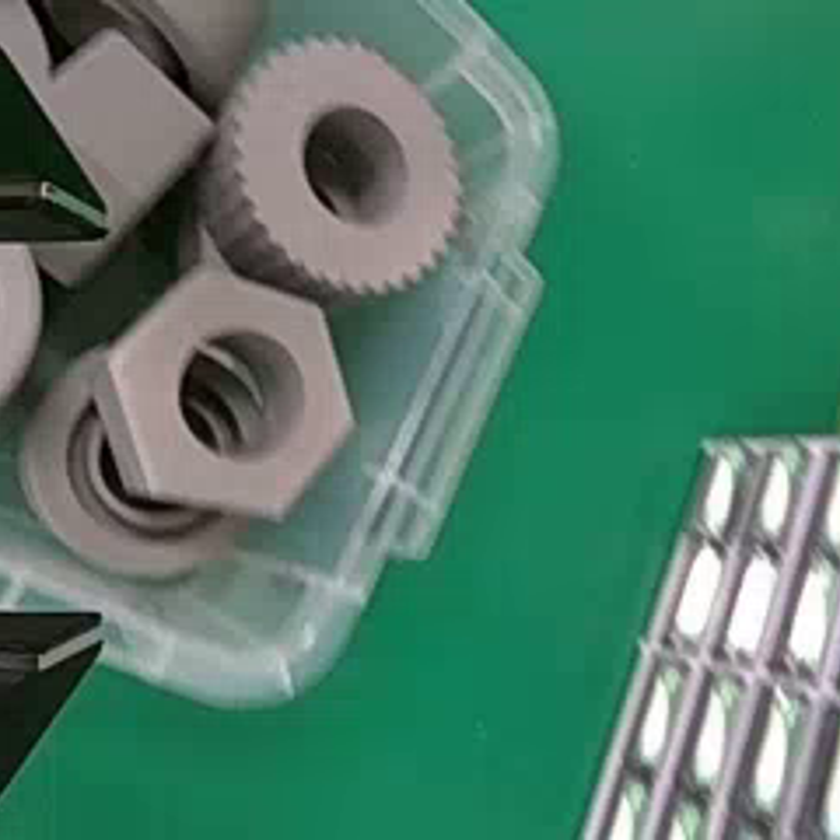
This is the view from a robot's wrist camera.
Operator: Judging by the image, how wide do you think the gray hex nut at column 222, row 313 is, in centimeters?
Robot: 9.2 centimeters
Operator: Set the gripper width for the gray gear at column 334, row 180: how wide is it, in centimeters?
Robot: 10.7 centimeters
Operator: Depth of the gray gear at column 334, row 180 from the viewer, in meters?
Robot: 0.361 meters
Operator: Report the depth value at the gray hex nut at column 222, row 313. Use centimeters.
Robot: 28.4 centimeters
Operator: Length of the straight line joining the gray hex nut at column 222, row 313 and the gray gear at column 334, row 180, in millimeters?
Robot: 112 millimeters
